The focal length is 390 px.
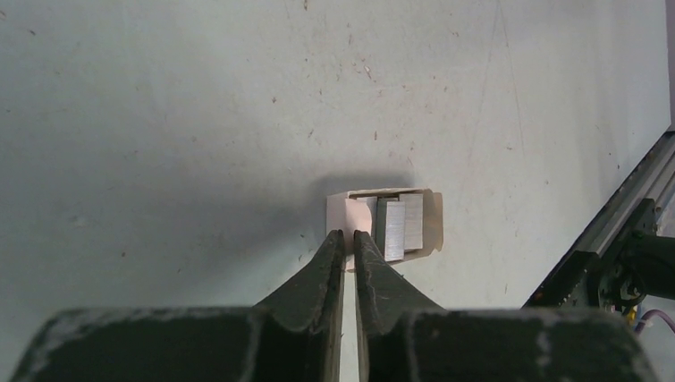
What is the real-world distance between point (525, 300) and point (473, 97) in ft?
0.507

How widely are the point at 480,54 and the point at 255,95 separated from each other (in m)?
0.152

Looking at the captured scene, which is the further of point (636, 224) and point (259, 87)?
point (636, 224)

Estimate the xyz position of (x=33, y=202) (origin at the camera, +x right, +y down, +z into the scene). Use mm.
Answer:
(-80, 3, 103)

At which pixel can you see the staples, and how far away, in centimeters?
[398,225], 17.3 centimeters

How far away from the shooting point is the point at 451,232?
21.6 cm

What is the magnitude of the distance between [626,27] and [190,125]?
0.468 meters

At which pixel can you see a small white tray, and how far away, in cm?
[434, 223], 18.8 cm

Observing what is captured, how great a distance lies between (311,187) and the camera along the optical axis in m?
0.156

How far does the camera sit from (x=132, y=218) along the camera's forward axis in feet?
0.384

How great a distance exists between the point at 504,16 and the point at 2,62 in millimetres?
253

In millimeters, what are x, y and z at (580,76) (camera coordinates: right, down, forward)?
(211, -99, 323)

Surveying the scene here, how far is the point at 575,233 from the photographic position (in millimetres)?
327

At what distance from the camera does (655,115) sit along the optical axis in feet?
1.552

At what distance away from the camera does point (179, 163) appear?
0.125 m

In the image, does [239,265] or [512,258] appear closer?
[239,265]

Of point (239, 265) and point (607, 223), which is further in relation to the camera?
point (607, 223)

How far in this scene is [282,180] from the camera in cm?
14.8

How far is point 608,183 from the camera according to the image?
1.231ft
